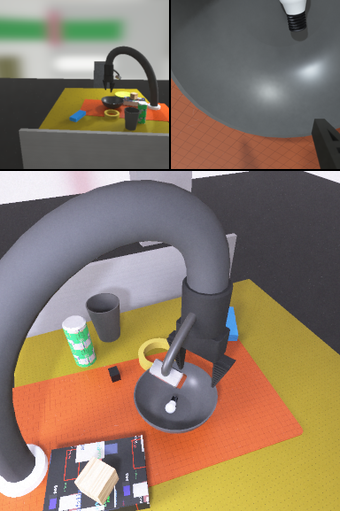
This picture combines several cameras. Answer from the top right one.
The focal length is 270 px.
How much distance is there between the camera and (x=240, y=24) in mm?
216

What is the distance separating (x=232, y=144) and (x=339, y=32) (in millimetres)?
165

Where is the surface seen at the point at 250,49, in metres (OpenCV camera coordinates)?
(-0.004, -0.030, 0.228)

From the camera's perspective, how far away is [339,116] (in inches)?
8.33

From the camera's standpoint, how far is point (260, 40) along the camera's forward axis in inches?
8.90

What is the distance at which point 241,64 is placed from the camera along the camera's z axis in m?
0.23

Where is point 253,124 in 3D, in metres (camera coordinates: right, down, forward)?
(-0.001, 0.032, 0.212)

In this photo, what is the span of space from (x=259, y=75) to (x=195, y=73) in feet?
0.20

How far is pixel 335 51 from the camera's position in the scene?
0.741 ft

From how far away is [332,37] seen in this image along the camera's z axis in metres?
0.23

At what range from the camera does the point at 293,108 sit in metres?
0.23

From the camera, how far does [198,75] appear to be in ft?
0.65

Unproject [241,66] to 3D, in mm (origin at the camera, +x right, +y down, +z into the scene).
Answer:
(-12, -15, 227)

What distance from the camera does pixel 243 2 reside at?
207 mm
